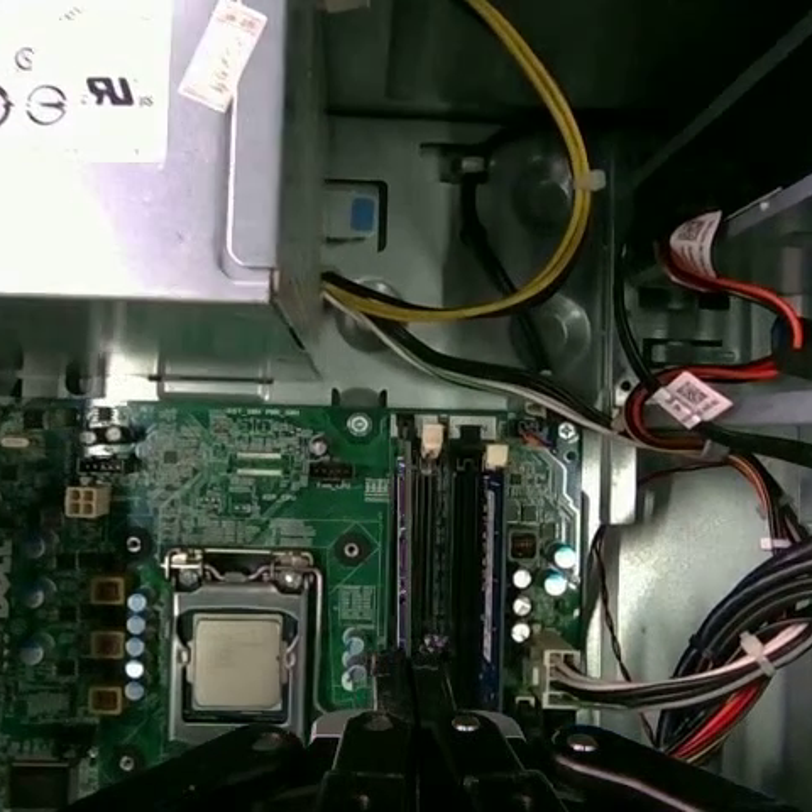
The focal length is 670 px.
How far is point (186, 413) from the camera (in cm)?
23.4
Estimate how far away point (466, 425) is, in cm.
22.8
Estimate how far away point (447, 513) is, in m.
0.23
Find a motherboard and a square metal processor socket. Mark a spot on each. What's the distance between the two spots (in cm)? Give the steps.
Motherboard: at (117, 584), depth ≈ 22.6 cm
Square metal processor socket: at (237, 660), depth ≈ 22.6 cm
Difference across the image ≈ 4.8 cm
Depth difference = 22.6 - 22.6 = 0.0 cm
Straight-line distance = √(difference across the image² + depth difference²) = √(4.8² + 0.0²) = 4.8 cm
